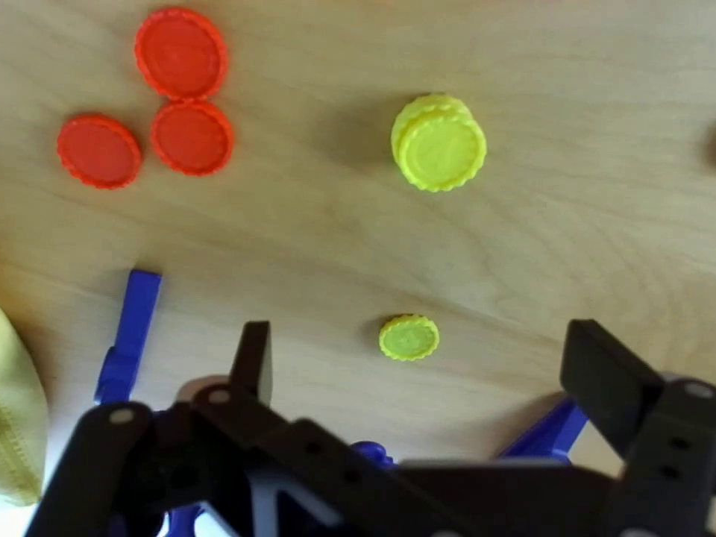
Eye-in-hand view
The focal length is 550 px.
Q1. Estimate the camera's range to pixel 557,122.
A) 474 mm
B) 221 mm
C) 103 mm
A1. B

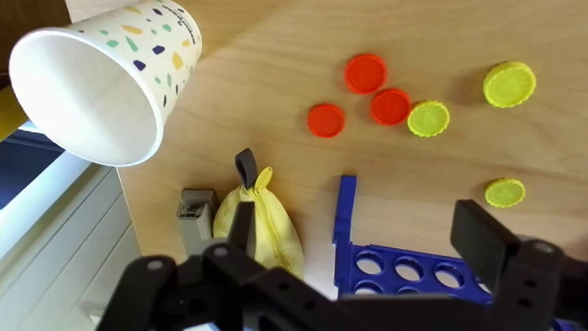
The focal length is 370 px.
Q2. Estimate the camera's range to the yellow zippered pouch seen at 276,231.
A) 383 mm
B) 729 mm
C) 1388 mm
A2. A

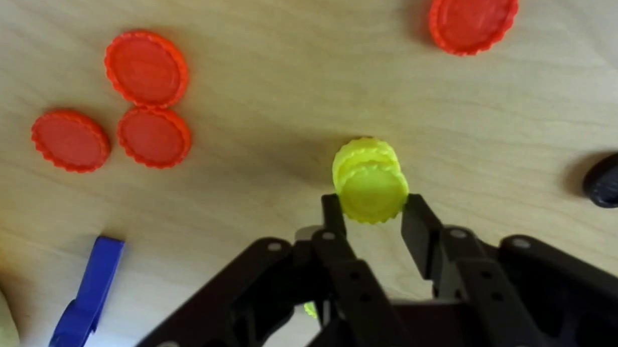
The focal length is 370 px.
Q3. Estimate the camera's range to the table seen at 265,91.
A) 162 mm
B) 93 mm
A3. A

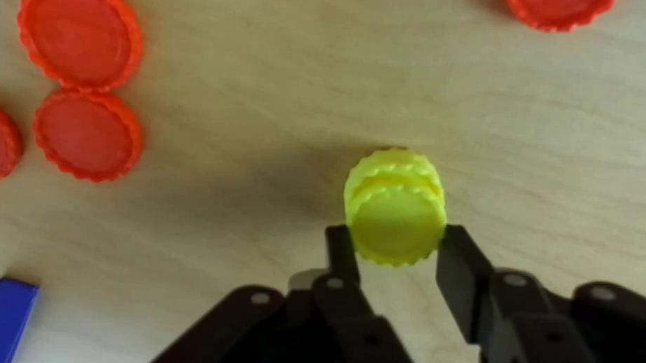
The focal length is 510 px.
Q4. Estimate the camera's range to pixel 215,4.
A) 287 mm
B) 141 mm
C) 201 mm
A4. B

